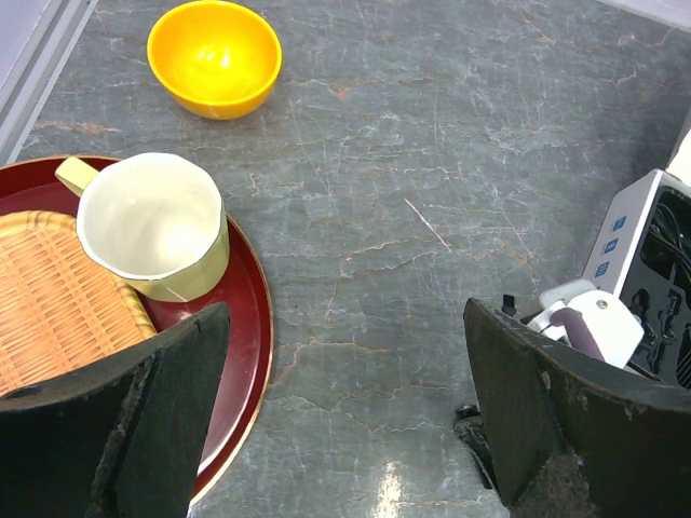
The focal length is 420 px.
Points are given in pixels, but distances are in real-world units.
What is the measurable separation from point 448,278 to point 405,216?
2.91 inches

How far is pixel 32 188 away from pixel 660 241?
584 mm

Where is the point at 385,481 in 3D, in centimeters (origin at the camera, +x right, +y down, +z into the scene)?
(2.8, 18.1, 34.3)

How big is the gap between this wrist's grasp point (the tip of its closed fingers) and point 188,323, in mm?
53

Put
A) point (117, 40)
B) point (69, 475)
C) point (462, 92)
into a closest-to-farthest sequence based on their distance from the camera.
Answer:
point (69, 475) → point (117, 40) → point (462, 92)

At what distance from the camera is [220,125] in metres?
0.408

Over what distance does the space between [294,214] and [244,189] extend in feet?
0.169

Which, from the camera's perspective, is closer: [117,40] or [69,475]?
[69,475]

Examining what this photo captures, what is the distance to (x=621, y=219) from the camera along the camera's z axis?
426mm

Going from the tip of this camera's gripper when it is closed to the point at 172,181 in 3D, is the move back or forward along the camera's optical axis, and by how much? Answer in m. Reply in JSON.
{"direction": "forward", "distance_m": 0.140}

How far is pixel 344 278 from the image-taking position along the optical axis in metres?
0.386

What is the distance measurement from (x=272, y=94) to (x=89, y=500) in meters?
0.416

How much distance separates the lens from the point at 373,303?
1.261ft

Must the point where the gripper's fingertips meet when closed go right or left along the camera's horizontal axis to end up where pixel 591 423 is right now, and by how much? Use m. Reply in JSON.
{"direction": "right", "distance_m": 0.042}

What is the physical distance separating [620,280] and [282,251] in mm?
300

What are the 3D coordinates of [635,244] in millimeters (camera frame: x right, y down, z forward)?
(260, -15, 383)

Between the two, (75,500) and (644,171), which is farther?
(644,171)

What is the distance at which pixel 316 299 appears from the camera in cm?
37.6

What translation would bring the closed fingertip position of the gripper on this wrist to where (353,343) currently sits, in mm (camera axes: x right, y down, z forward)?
(3, 54, 222)

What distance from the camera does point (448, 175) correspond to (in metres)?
0.440

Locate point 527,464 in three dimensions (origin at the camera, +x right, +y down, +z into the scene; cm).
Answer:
(4.1, 4.7, 9.7)

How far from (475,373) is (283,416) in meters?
0.245

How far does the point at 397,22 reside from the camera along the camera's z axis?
488mm

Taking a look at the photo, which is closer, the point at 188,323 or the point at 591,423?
the point at 591,423

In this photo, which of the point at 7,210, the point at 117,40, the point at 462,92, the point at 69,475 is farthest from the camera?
the point at 462,92

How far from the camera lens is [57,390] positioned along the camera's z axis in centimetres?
7.7

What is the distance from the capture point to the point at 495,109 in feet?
1.563
